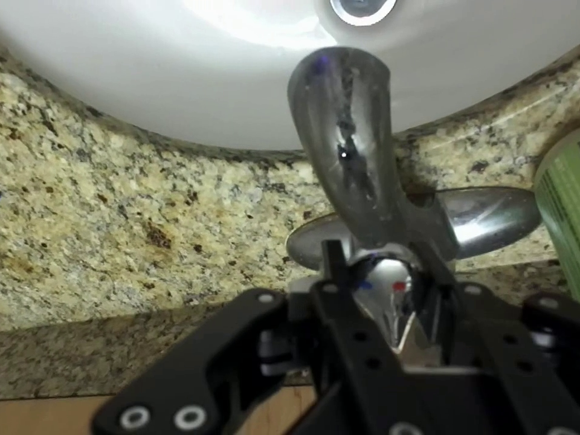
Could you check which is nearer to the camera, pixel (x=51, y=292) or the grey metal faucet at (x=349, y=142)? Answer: The grey metal faucet at (x=349, y=142) is the nearer one.
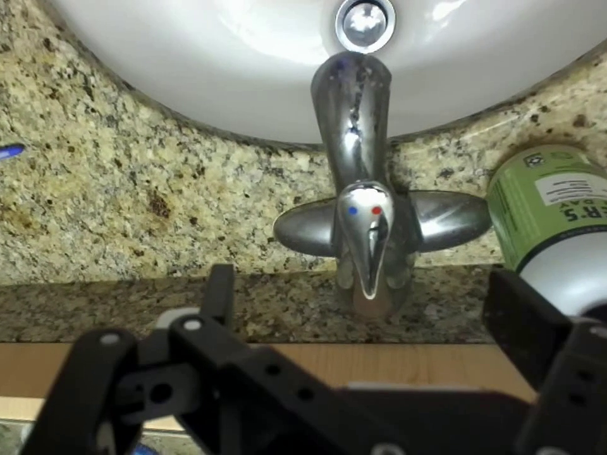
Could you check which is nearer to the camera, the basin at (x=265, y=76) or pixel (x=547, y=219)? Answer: Pixel (x=547, y=219) is the nearer one.
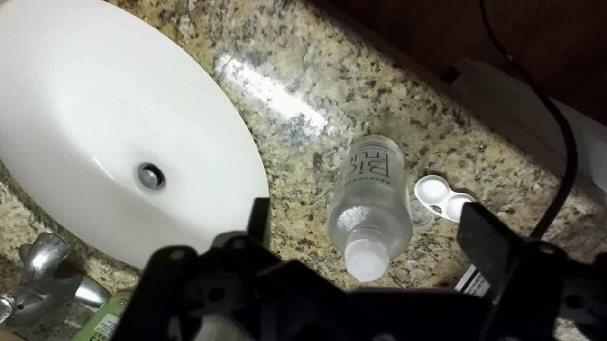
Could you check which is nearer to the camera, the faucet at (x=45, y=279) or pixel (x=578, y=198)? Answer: Pixel (x=578, y=198) is the nearer one.
